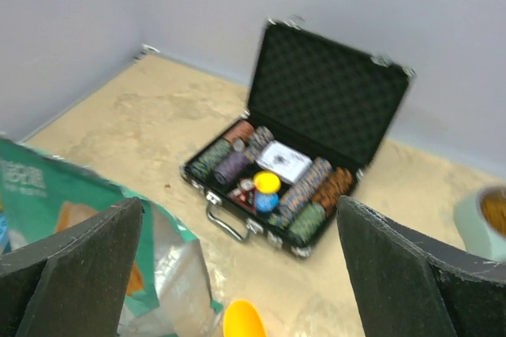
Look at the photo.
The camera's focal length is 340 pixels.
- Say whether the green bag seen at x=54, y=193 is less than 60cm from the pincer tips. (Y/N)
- Y
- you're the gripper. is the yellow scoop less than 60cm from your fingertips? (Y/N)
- Y
